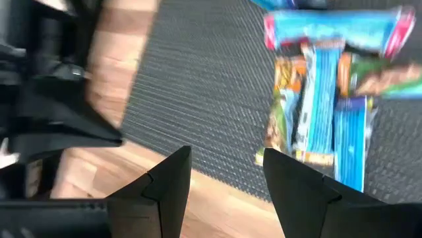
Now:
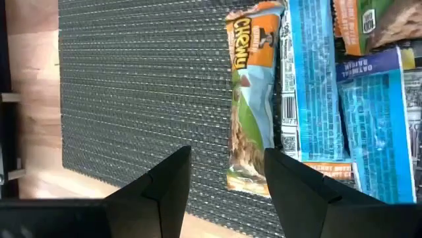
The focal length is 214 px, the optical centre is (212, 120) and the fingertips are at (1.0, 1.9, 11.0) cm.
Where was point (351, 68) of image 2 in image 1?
[341, 103]
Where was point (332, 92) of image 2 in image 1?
[331, 114]
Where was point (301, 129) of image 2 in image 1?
[310, 131]
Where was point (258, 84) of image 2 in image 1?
[289, 101]
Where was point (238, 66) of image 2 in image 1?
[280, 87]
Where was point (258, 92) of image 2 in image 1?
[289, 105]
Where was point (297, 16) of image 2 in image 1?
[318, 71]
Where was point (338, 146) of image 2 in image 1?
[328, 143]
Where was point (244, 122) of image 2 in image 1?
[279, 119]
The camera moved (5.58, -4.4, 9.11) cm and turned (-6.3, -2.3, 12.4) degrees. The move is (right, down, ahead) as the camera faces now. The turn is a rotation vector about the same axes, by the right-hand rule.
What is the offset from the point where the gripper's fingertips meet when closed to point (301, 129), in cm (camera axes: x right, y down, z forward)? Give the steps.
Same point in image 1: (310, 131)
Lens distortion: small
With the camera's turn undone = (310, 131) rotated by (6.3, 2.3, -12.4) degrees = (319, 85)
Disparity in y = 85 - 129 = -44 px
Pixels from centre = 85 - 120 = -35 px
Depth = (focal length · move down - pixels from centre · move ahead) / disparity = (214 · (-4.4) - (-35) · 9.11) / (-44) = (-941.6 - (-318.85)) / (-44) = -622.75 / (-44) = 14.2 cm
Right of the camera = (x - centre x) · depth / focal length = (301 - 212) · 14.2 / 214 = 5.9 cm
Down from the camera = (y - centre y) · depth / focal length = (129 - 120) · 14.2 / 214 = 0.6 cm
Offset = (right, down, depth) - fingertips = (5.9, 0.6, 14.2) - (1.0, 1.9, 11.0) = (4.9, -1.3, 3.2) cm
Is that point where the fingertips would close? no
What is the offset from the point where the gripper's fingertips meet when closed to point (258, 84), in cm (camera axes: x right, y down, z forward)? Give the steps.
Same point in image 1: (289, 101)
Lens distortion: small
With the camera's turn undone = (289, 101) rotated by (6.3, 2.3, -12.4) degrees = (292, 59)
Disparity in x = 292 - 258 = 34 px
Pixels from centre = 292 - 212 = 80 px
Depth = (focal length · move right - pixels from centre · move ahead) / disparity = (214 · 5.58 - 80 · 9.11) / 34 = (1194.12 - 728.8) / 34 = 465.32 / 34 = 13.7 cm
Right of the camera = (x - centre x) · depth / focal length = (258 - 212) · 13.7 / 214 = 2.9 cm
Down from the camera = (y - centre y) · depth / focal length = (84 - 120) · 13.7 / 214 = -2.3 cm
Offset = (right, down, depth) - fingertips = (2.9, -2.3, 13.7) - (1.0, 1.9, 11.0) = (1.9, -4.2, 2.7) cm
Is that point where the fingertips would close? no
